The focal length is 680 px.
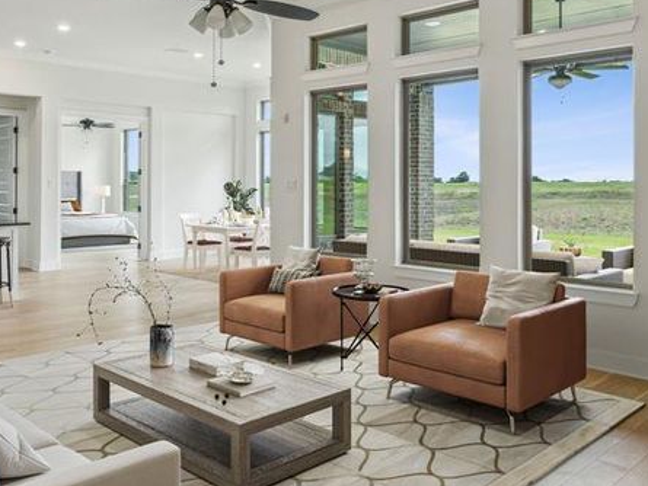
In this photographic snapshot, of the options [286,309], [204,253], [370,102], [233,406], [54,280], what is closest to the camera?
[233,406]

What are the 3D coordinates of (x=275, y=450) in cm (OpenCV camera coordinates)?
(-24, 100, 341)

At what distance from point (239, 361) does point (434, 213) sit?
3346 mm

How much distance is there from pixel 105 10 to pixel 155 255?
530 centimetres

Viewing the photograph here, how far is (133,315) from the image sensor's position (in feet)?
22.9

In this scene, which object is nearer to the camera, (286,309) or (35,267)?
(286,309)

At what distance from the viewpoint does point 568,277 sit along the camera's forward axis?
5.63 m

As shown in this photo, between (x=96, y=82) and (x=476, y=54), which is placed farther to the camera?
(x=96, y=82)

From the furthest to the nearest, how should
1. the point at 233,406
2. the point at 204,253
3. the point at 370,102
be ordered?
the point at 204,253, the point at 370,102, the point at 233,406

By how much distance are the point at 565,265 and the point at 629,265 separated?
468 mm

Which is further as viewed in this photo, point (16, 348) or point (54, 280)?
point (54, 280)

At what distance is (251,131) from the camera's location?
1279 cm

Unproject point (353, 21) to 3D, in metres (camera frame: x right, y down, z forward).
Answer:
(0.28, -2.21, 6.68)

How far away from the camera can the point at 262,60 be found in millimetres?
10284

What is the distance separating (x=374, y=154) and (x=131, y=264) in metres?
6.04

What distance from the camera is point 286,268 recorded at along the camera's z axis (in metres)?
5.70

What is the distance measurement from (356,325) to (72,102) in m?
6.75

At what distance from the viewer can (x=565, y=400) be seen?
4.54 m

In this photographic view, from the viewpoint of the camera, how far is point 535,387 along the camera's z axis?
12.9ft

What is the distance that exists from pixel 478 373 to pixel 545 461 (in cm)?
58

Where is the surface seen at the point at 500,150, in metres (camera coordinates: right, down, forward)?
(1.43, -0.77, 5.70)

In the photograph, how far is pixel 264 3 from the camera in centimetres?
402

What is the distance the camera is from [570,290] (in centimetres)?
550
